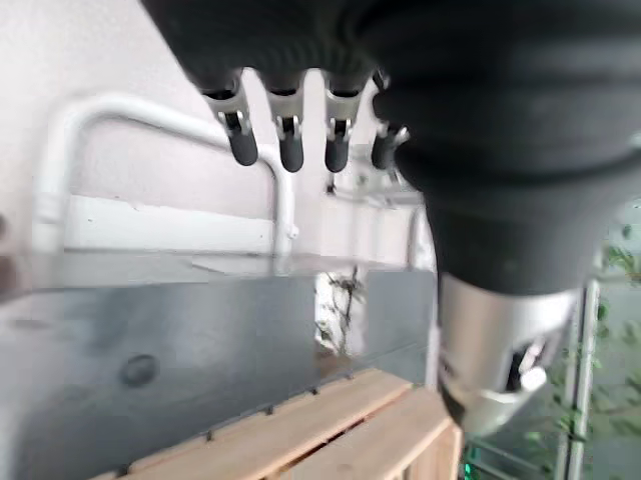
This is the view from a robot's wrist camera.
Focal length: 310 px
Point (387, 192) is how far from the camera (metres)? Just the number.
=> 1.009
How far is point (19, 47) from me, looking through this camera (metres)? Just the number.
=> 0.494
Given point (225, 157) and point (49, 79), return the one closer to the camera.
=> point (49, 79)
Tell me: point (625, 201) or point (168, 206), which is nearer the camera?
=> point (625, 201)
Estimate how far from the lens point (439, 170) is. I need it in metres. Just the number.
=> 0.057
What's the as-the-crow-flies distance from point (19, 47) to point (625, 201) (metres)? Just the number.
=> 0.777
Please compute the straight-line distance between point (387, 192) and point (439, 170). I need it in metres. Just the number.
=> 0.987
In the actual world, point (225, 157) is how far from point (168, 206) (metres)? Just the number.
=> 0.190
